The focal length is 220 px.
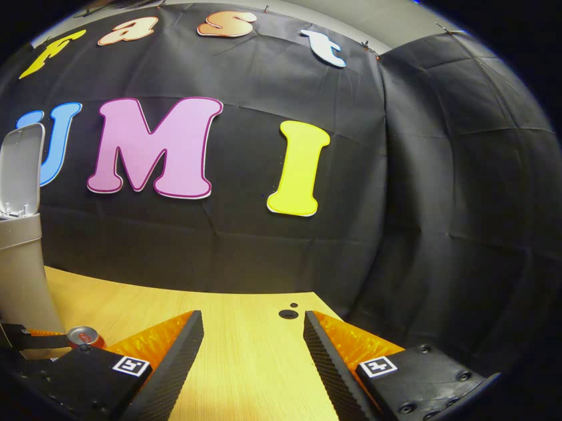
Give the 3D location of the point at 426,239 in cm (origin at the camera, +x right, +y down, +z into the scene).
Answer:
(49.9, 9.7, 59.8)

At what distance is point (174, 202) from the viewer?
479mm

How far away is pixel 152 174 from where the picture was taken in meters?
0.441

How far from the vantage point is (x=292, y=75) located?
0.534 meters

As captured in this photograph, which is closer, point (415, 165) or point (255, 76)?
point (255, 76)

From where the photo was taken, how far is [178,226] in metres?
0.499

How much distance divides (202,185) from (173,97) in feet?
0.920

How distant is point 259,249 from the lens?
0.599 metres

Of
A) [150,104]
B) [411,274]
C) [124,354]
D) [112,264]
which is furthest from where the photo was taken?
[411,274]

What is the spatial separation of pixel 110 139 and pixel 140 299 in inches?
19.37

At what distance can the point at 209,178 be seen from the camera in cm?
49.3

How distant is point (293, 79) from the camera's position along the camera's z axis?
53.5cm

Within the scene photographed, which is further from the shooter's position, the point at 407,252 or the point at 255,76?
the point at 407,252

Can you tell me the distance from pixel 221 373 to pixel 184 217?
1.368 ft

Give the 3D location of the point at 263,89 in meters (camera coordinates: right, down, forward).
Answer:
(-0.032, -0.382, 0.504)

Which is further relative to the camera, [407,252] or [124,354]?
[407,252]

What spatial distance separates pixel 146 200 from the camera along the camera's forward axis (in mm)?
452

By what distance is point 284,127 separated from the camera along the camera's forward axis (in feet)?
1.755

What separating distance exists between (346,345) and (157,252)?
0.556 m

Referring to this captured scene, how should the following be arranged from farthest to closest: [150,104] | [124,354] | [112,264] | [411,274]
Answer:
[411,274] > [112,264] > [150,104] > [124,354]

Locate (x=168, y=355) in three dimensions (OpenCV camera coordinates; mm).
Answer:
(-49, 77, 67)

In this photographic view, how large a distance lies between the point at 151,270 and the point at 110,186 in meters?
0.299

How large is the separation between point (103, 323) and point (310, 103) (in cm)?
85.3
